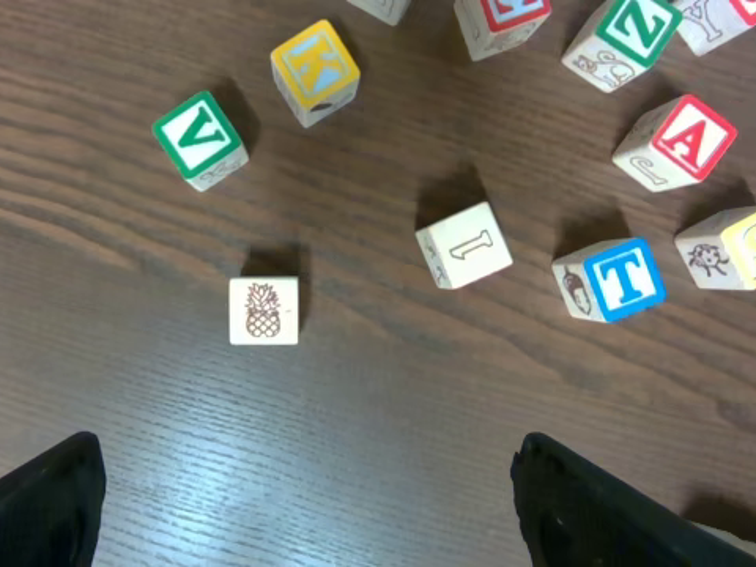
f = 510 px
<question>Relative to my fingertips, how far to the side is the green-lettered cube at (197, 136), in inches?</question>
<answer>2 to the left</answer>
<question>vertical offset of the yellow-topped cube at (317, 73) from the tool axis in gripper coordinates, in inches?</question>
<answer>2 up</answer>
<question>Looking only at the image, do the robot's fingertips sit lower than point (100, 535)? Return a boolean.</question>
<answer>False</answer>
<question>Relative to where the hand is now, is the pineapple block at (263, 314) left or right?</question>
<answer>left</answer>
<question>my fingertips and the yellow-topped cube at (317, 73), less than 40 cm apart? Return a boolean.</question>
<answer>True</answer>
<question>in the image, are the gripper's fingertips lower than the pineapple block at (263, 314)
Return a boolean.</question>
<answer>True</answer>
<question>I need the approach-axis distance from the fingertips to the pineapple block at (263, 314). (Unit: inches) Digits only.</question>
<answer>5</answer>
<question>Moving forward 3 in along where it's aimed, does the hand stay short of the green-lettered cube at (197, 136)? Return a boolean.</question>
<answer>True</answer>
